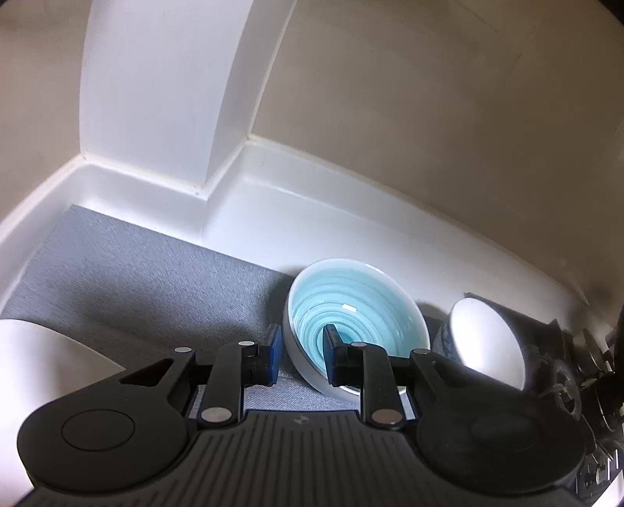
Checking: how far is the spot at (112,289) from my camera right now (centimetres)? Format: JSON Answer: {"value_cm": 18.6}
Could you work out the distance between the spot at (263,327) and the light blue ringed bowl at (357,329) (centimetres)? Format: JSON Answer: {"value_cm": 7.4}
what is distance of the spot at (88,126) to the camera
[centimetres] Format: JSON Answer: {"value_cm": 18.7}
